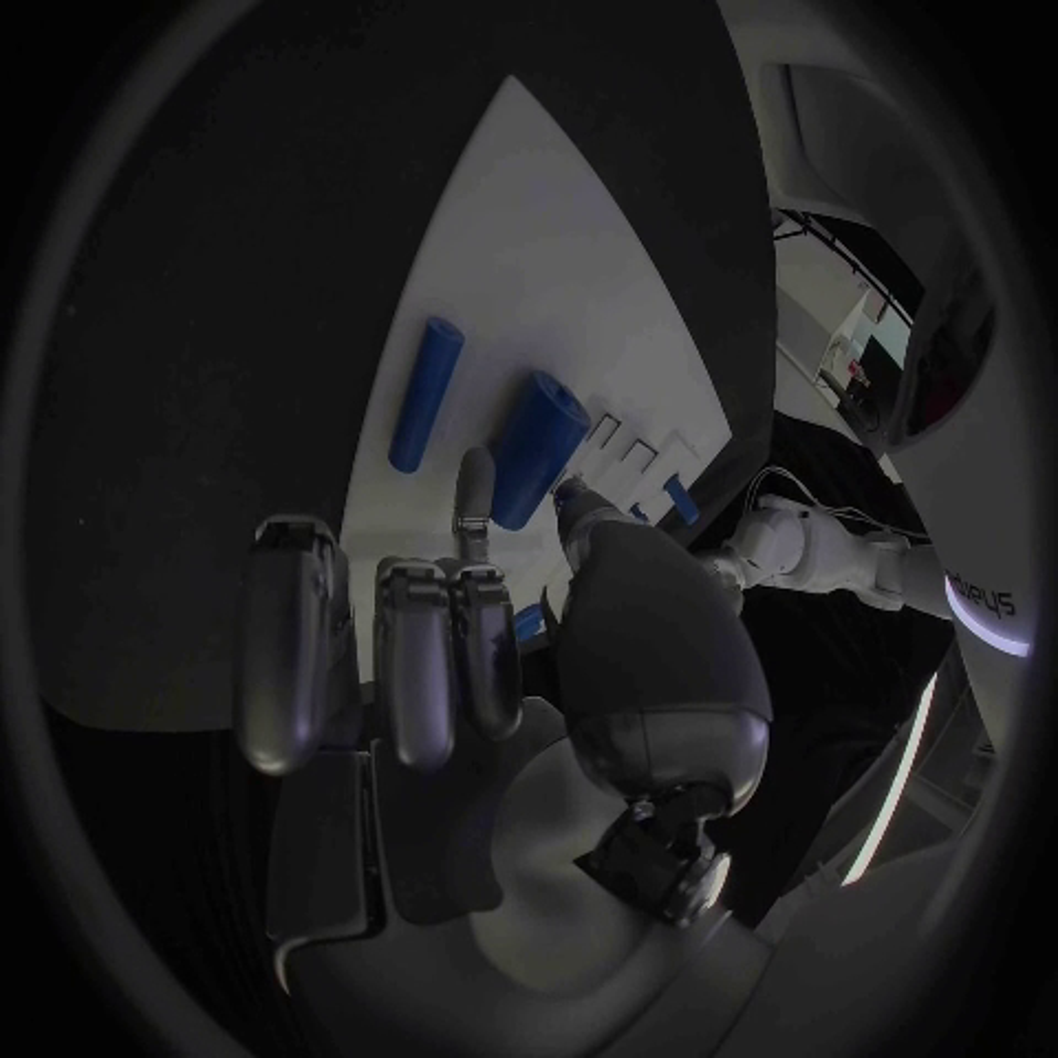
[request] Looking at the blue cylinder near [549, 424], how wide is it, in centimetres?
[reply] Probably around 3.0 centimetres.
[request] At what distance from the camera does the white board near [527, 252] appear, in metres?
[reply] Approximately 0.091 metres.
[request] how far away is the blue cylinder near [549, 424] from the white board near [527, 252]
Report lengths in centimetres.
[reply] Around 5.5 centimetres, point to point.
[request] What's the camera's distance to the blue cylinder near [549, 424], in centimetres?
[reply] Its depth is about 12.0 centimetres.
